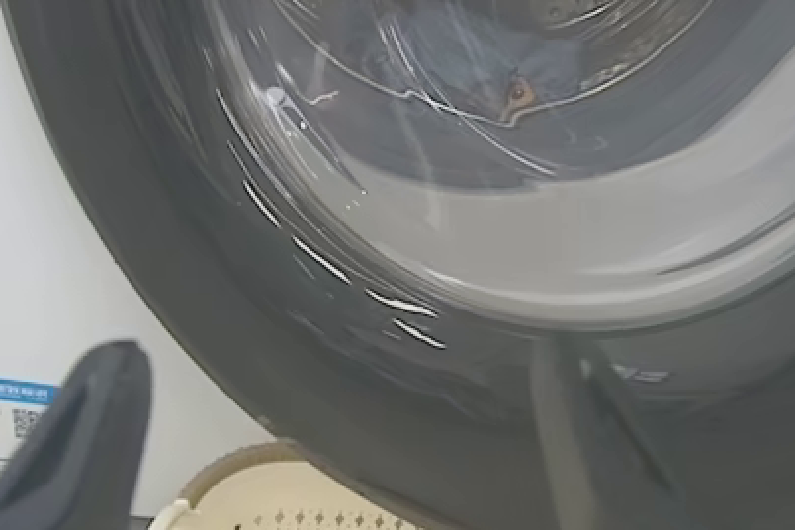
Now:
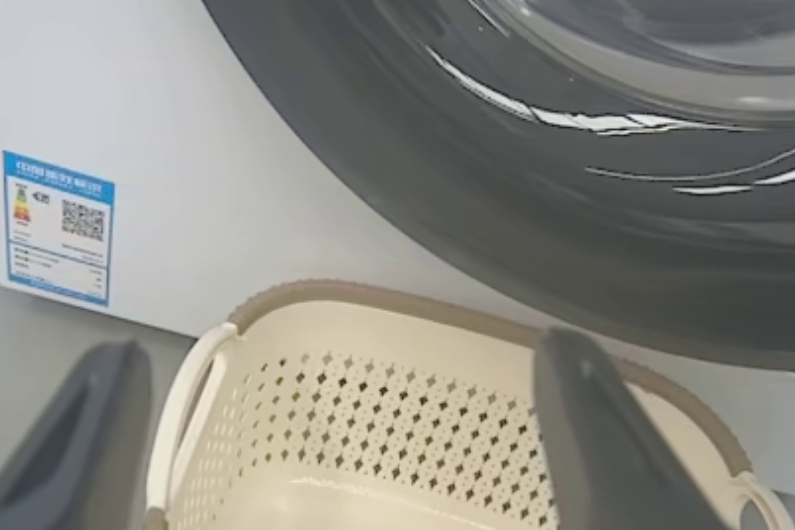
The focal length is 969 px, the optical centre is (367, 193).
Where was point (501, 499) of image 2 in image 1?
out of view
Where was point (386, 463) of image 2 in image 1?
out of view
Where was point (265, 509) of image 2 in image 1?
out of view
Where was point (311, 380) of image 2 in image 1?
out of view
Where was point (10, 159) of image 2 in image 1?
out of view
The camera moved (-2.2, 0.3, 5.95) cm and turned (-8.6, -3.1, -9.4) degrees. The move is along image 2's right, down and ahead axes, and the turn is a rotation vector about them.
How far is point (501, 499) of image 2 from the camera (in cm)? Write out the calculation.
Same point in image 1: out of view, so can't triangulate
Estimated depth ≈ 58.1 cm
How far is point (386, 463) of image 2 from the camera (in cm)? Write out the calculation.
Same point in image 1: out of view, so can't triangulate
Estimated depth ≈ 57.8 cm
